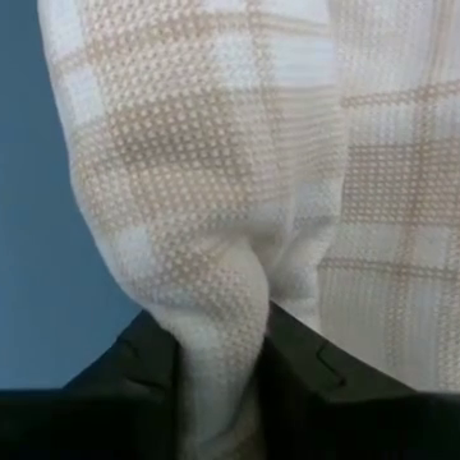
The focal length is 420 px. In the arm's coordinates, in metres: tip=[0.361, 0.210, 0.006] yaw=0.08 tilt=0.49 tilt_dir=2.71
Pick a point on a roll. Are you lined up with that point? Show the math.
Roll: pixel (214, 288)
Spot straight below the gripper: (227, 292)
Error right in the picture ≈ 0.011 m (measured parallel to the ground, though from here the point appears left of the landing spot)
Error up in the picture ≈ 0.013 m
Picture right, in the arm's axes = (cos(yaw), sin(yaw)) = (cos(0.08), sin(0.08)) = (0.997, 0.080)
Picture up, in the arm's axes = (-sin(yaw), cos(yaw)) = (-0.080, 0.997)
Move = error right × picture right + error up × picture up = 0.011 × (0.997, 0.080) + 0.013 × (-0.080, 0.997) = (0.010, 0.014) m
New position = tip + move = (0.361, 0.210) + (0.010, 0.014) = (0.371, 0.224) m
Distance to move = √(0.010² + 0.014²) = 0.017 m
Lined up (within 0.02 m)? 0.017 < 0.02, so yes
